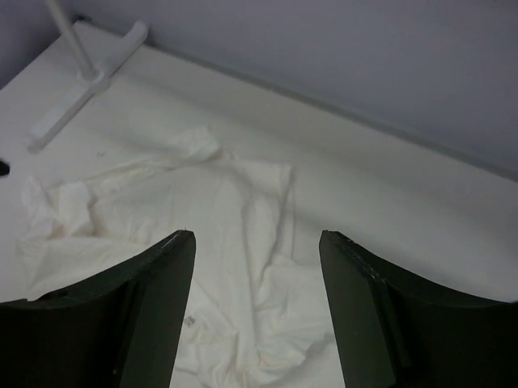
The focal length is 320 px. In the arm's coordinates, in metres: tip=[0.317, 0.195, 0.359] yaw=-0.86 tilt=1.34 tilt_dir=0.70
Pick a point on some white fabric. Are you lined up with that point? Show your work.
White fabric: pixel (257, 311)
Going straight down, the gripper lands at: (250, 319)
Error right in the picture ~ 0.010 m
Error up in the picture ~ 0.012 m
Picture right, in the arm's axes = (cos(yaw), sin(yaw)) = (cos(-0.86), sin(-0.86)) = (0.652, -0.758)
Picture up, in the arm's axes = (-sin(yaw), cos(yaw)) = (0.758, 0.652)
Move = error right * picture right + error up * picture up = 0.010 * (0.652, -0.758) + 0.012 * (0.758, 0.652) = (0.016, 0.000) m
New position = tip + move = (0.317, 0.195) + (0.016, 0.000) = (0.333, 0.195) m
Length of the move = sqrt(0.016**2 + 0.000**2) = 0.016 m
Lined up (within 0.02 m)? 0.016 < 0.02, so yes
